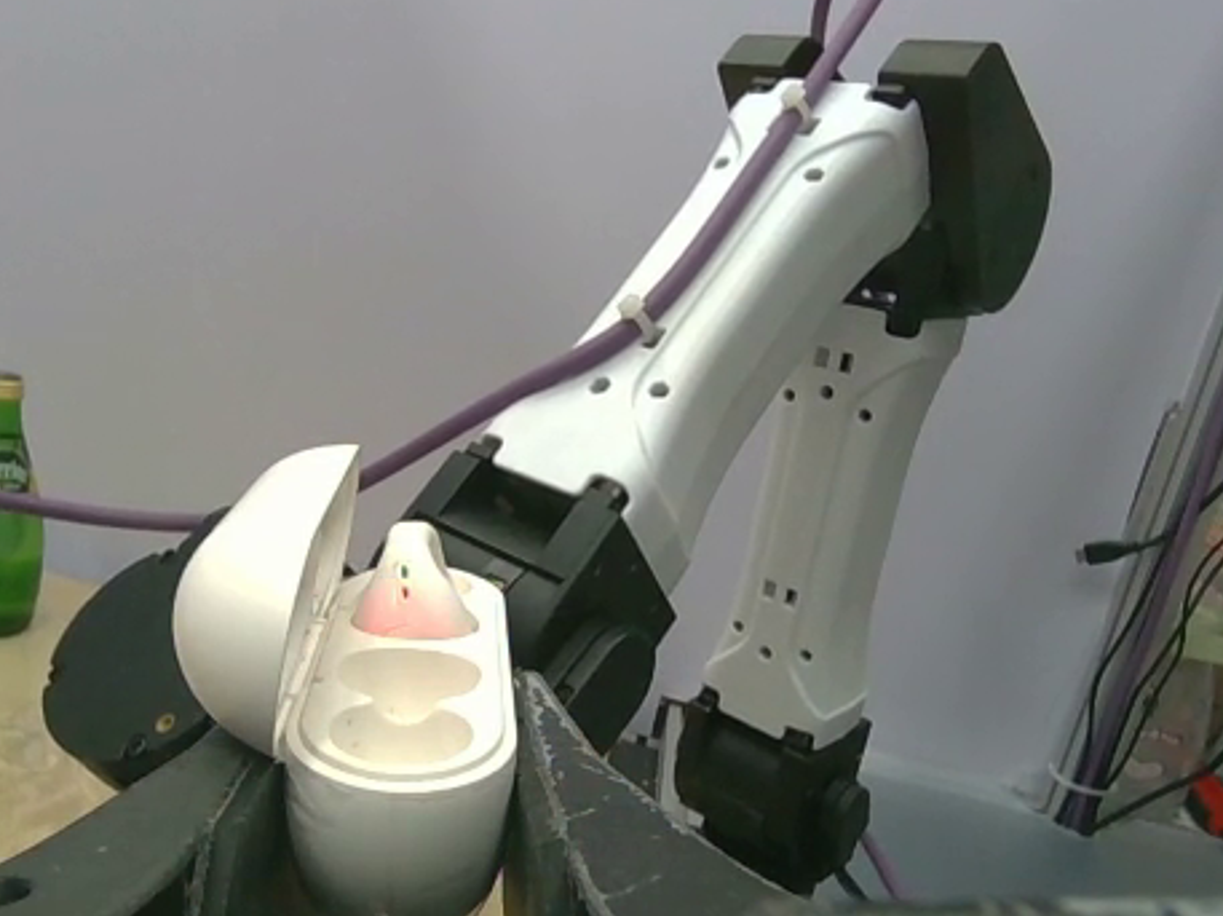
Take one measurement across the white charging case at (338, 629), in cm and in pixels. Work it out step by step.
Actual size ≈ 5.0 cm
Edges: (257, 483), (486, 892)
Size in the image = √((486 − 257)² + (892 − 483)²) = 469 px
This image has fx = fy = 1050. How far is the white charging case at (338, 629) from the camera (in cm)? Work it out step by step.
Distance from the camera = focal length × actual size / size in the image = 1050 × 5.0 / 469 = 11.2 cm
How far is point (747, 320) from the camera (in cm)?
32.2
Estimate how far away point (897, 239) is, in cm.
36.3
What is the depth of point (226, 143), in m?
0.809
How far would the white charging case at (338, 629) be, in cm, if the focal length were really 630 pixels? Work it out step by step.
Distance from the camera = focal length × actual size / size in the image = 630 × 5.0 / 469 = 6.7 cm
